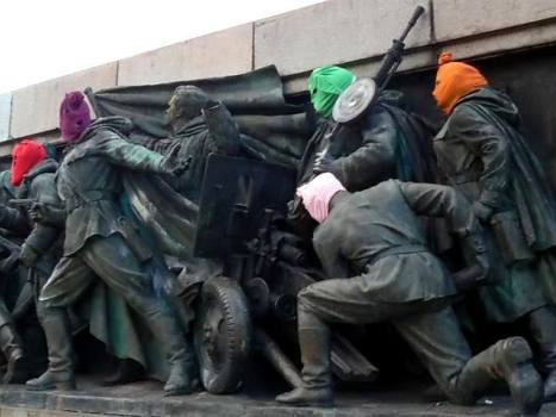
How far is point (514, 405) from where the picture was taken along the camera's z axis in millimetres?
4087

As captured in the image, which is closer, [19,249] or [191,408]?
[191,408]

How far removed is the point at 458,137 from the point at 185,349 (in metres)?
2.33

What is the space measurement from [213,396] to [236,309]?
1.94 ft

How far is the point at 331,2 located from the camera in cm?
603

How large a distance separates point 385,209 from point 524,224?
0.81m

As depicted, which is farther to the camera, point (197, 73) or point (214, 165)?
point (197, 73)

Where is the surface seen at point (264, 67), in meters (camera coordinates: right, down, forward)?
(-0.10, -1.09, 6.19)

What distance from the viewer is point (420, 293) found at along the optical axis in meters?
4.24

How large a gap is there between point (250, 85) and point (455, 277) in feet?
8.30

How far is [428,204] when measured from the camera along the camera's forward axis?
4.44m

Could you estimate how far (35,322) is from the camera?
6980 millimetres

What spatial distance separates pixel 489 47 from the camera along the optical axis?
5.22 m

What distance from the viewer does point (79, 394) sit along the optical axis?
18.3ft

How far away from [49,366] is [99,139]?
70.4 inches

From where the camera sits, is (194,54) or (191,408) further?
(194,54)

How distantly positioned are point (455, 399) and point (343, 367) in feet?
2.30

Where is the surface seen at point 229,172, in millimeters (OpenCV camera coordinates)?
(-324, -241, 5321)

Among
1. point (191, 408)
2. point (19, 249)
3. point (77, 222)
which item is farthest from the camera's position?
point (19, 249)

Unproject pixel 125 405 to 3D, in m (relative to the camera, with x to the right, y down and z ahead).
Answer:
(-0.99, 1.28, 5.18)

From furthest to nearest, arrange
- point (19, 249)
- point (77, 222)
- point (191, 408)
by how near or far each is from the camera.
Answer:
point (19, 249)
point (77, 222)
point (191, 408)

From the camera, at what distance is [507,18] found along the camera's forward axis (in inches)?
201

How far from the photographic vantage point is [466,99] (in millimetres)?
4827
